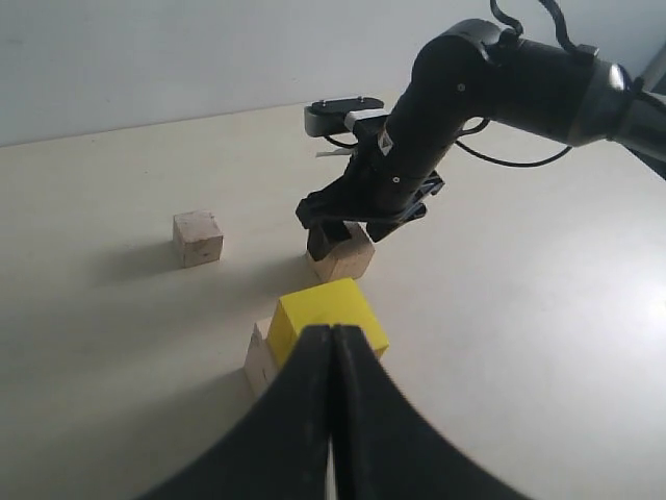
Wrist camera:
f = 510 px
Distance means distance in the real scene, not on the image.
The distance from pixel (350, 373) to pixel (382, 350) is 28 cm.
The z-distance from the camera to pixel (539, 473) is 47 cm.
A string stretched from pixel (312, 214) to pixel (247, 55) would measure 29 cm.
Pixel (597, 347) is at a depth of 59 cm.
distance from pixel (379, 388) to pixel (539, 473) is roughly 47 cm
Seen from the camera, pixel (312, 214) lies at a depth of 47 cm.
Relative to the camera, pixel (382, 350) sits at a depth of 36 cm.
